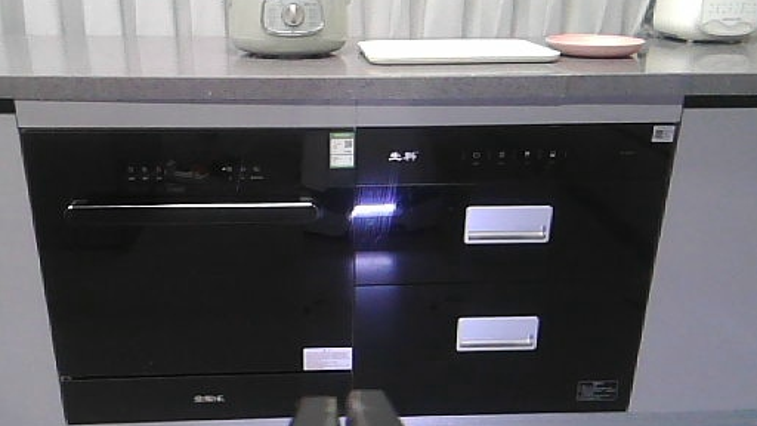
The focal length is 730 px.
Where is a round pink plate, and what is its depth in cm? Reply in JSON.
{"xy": [571, 45], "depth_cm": 148.2}
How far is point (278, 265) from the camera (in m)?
1.401
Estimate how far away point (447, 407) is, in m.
1.560
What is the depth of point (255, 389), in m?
1.510
